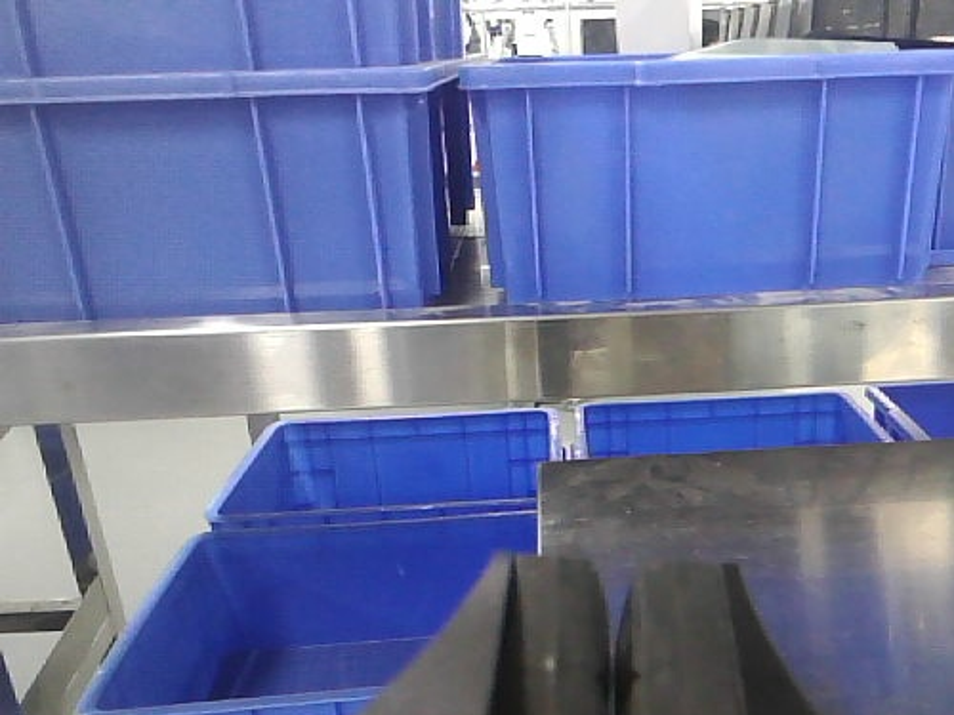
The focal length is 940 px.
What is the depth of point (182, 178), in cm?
61.9
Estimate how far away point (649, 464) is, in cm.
64.1
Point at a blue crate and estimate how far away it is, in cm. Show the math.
Location: (645, 176)
Opposite edges: (482, 182), (938, 168)
Size in pixels = √((938 − 482)² + (182 − 168)²) = 456 px
Real size ≈ 32.0 cm
Depth = focal length × real size ÷ size in pixels = 940 × 32.0 ÷ 456 = 66.0 cm
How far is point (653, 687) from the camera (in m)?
0.089
